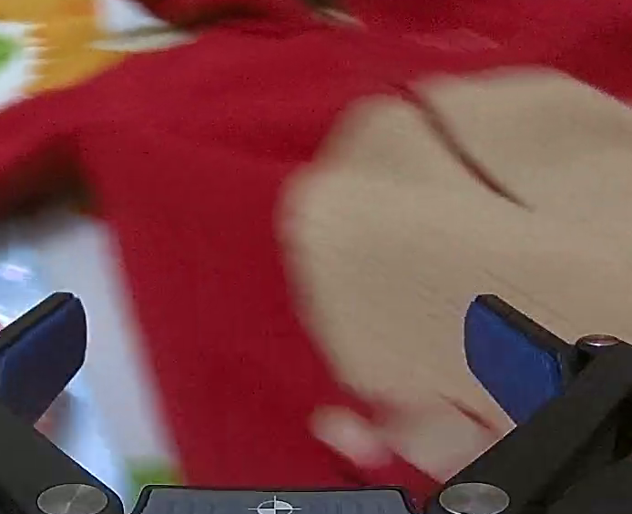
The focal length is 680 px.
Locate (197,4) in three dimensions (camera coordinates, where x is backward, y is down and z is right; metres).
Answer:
(-0.460, -0.179, -0.085)

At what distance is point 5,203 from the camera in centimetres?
32.3

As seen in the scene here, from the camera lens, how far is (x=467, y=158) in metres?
0.309

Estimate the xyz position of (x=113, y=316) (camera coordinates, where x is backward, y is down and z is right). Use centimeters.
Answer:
(-28.0, 2.7, -8.5)

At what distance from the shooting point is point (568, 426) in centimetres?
7.9

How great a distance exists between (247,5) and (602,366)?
1.349 feet

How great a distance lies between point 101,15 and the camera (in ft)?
2.003

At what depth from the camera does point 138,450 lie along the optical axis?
22.5 centimetres

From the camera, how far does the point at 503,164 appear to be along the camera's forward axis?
0.301m

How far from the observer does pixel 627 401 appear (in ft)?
0.284

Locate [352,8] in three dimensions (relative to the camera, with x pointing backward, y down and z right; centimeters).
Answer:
(-46.0, -17.4, 2.7)

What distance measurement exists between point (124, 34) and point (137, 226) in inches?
13.31

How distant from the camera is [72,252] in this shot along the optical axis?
0.314 metres

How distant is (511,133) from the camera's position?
1.036ft
